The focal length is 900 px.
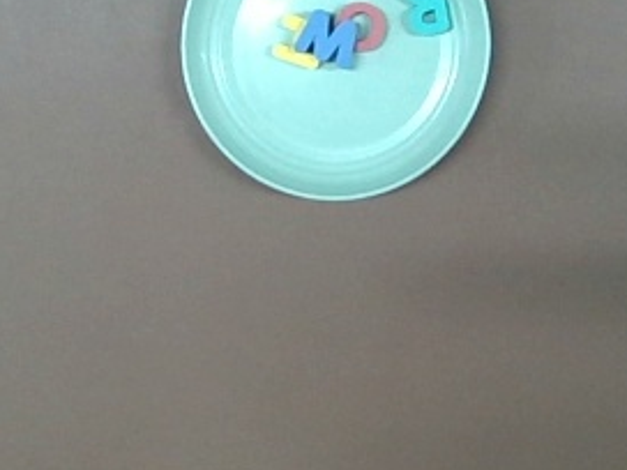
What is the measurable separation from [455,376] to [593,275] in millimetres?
120

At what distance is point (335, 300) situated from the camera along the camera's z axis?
2.083 feet

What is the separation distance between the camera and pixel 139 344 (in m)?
0.647

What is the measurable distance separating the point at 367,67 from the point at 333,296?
0.161 meters

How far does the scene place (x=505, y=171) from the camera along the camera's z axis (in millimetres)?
611

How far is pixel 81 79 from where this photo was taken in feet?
1.990

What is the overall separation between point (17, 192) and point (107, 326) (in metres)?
0.114

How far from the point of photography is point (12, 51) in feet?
1.981

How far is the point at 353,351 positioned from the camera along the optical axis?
25.31 inches

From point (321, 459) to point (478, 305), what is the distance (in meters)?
0.162

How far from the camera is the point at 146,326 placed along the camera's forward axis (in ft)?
2.112

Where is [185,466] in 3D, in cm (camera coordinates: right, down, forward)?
(-9.5, 17.0, 66.6)

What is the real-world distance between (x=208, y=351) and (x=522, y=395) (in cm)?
22.7

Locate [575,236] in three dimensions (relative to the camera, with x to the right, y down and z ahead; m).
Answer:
(0.180, 0.000, 0.620)

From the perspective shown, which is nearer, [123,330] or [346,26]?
[346,26]

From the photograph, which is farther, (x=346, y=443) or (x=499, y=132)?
(x=346, y=443)

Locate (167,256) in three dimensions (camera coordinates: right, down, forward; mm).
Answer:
(-103, 15, 632)

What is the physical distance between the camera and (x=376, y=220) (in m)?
0.621

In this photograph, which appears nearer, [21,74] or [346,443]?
[21,74]

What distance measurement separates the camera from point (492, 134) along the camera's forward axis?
60.6 centimetres

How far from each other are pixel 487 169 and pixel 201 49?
0.686 feet
